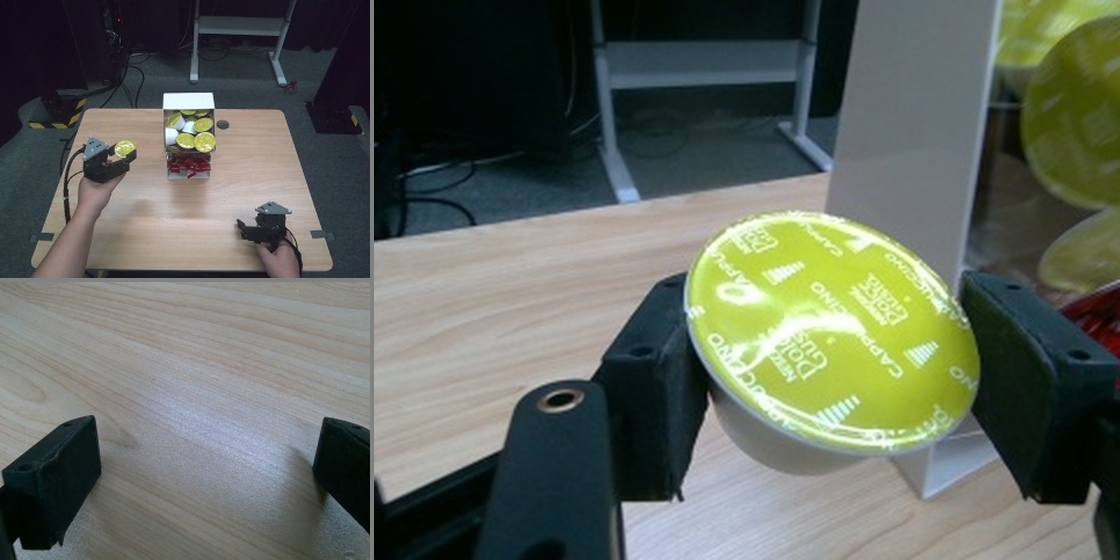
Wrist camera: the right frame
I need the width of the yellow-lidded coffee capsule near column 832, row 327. Looks like 47 mm.
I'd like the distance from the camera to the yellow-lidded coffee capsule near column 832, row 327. The yellow-lidded coffee capsule near column 832, row 327 sits about 76 mm away.
